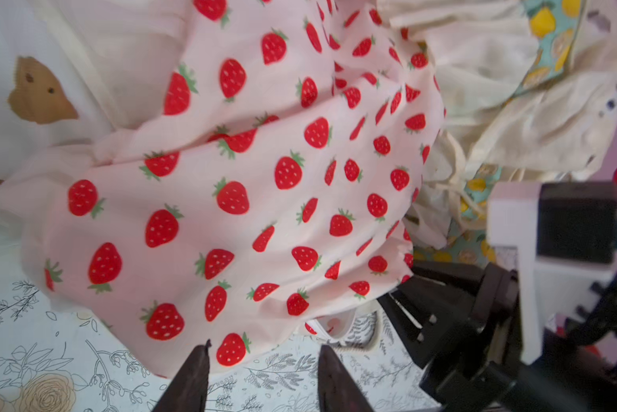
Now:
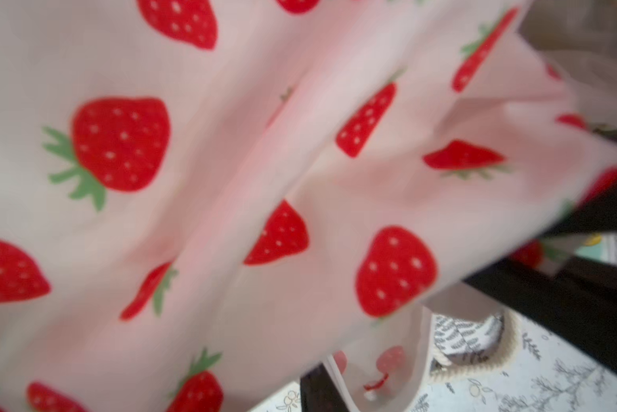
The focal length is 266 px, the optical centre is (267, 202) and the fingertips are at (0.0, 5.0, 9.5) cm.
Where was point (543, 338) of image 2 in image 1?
[389, 344]
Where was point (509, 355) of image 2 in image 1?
[372, 347]
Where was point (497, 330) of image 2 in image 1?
[370, 334]
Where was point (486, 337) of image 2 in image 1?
[364, 337]
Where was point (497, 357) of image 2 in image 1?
[367, 347]
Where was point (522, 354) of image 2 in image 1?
[378, 349]
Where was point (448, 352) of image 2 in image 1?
[346, 340]
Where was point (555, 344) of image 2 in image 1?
[394, 349]
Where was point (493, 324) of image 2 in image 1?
[369, 331]
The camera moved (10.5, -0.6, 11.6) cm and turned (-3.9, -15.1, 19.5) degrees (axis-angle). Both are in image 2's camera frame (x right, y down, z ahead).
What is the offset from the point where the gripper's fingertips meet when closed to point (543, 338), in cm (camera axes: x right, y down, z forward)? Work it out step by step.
In image 1: (389, 344)
Lens distortion: small, but non-square pixels can throw off triangulation
Depth ≈ 18.8 cm
Right of the camera ≈ 19.7 cm
Down from the camera ≈ 9.0 cm
Offset = (right, down, depth) - fingertips = (19.7, 9.0, 18.8) - (0.0, 5.0, 9.5) = (19.7, 4.0, 9.3) cm
Between the fingers? no
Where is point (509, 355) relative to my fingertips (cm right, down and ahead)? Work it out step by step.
In image 1: (372, 347)
Lens distortion: small, but non-square pixels can throw off triangulation
Depth ≈ 18.4 cm
Right of the camera ≈ 17.0 cm
Down from the camera ≈ 9.9 cm
Offset = (right, down, depth) - fingertips = (17.0, 9.9, 18.4) - (0.0, 5.0, 9.5) = (17.0, 4.9, 8.9) cm
Between the fingers? no
